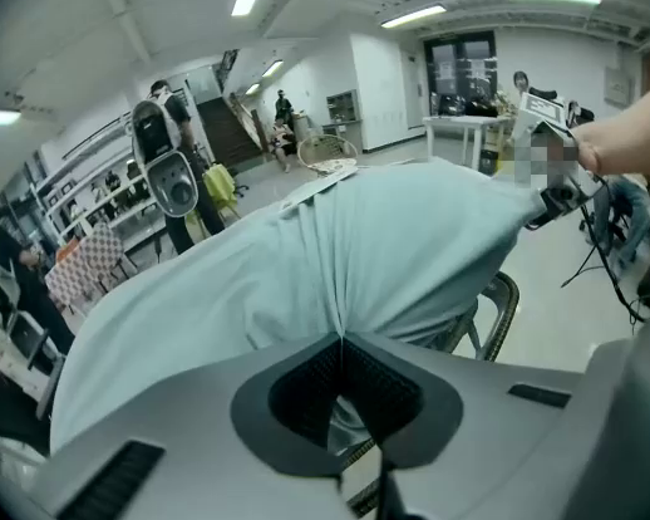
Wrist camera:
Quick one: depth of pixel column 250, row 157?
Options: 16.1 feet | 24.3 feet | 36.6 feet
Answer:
16.1 feet
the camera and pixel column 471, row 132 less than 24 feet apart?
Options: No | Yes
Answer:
Yes
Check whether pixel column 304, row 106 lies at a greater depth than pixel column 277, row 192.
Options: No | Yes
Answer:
Yes
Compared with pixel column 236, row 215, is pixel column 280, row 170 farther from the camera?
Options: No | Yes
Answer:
Yes
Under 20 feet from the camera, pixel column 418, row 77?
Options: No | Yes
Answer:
Yes
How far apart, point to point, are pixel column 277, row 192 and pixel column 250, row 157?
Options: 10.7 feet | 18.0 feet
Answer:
10.7 feet
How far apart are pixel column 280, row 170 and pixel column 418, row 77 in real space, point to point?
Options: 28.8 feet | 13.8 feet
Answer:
13.8 feet
